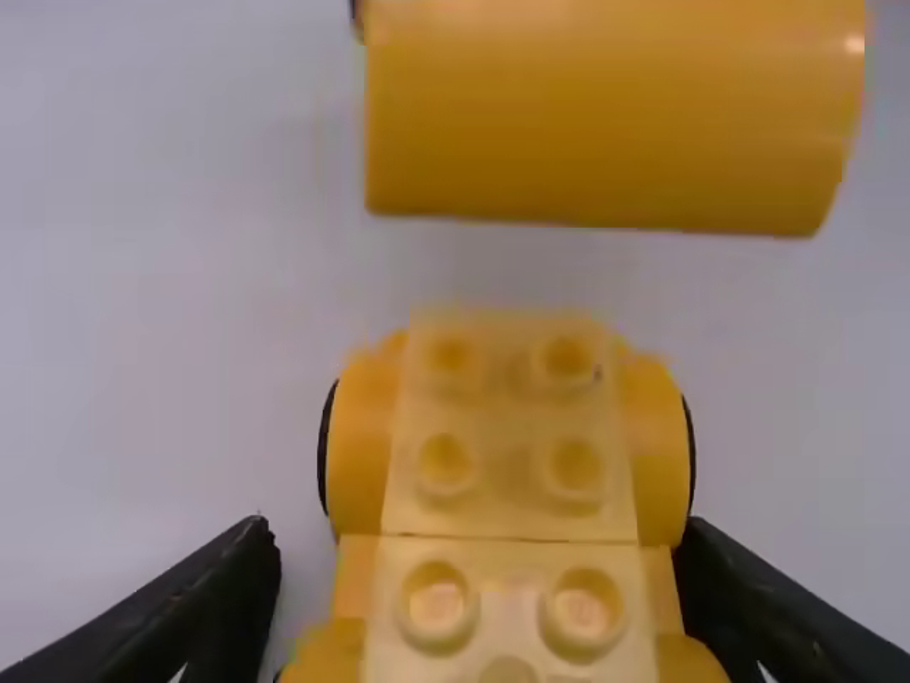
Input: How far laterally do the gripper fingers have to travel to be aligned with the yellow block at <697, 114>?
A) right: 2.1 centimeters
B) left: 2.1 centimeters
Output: A
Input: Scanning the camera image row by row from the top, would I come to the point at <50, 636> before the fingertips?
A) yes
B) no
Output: B
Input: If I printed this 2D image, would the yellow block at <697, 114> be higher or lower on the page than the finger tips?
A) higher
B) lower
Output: A
